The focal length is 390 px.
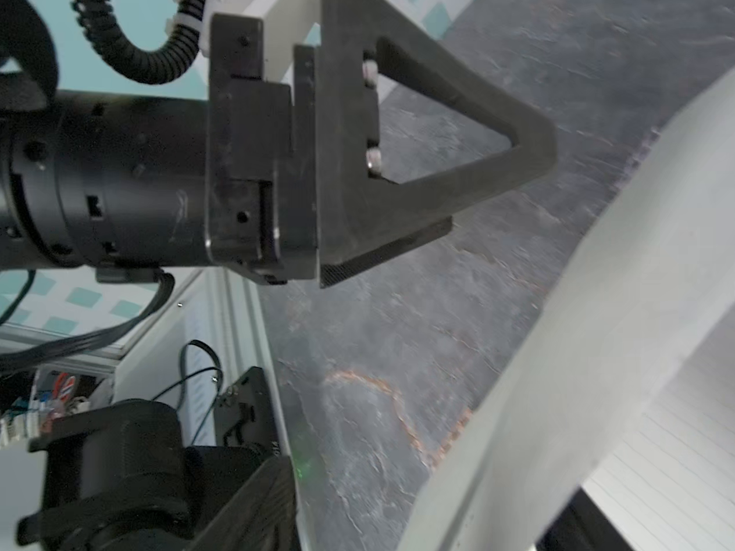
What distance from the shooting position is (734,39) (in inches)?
8.53

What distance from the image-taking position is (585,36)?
0.941ft

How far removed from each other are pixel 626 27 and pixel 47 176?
349 mm

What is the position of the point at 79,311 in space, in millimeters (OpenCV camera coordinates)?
(-359, 42, 538)

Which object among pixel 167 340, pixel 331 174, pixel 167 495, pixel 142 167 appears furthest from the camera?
pixel 167 340

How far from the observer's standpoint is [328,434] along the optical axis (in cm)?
32.0

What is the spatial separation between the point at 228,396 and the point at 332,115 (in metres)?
0.37

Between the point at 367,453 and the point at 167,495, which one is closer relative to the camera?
the point at 167,495

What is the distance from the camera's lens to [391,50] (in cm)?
10.4

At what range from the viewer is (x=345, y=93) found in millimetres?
93

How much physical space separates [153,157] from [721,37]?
32.2cm

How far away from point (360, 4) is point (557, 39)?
0.939 ft

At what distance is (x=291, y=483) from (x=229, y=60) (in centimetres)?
10.1

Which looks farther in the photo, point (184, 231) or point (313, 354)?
point (313, 354)

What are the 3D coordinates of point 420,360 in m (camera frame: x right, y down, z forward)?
(0.040, 0.058, 0.287)

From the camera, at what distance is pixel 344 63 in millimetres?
94

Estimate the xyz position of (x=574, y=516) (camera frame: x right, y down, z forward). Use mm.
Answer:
(39, 42, 70)

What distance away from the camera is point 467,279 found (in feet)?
0.93

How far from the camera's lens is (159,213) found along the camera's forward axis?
122 millimetres

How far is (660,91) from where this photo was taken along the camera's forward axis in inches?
9.29

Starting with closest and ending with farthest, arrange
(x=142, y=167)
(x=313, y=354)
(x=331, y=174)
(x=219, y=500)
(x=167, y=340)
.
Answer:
(x=331, y=174), (x=142, y=167), (x=219, y=500), (x=313, y=354), (x=167, y=340)

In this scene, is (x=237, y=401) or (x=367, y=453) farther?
(x=237, y=401)

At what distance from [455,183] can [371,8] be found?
0.05 metres
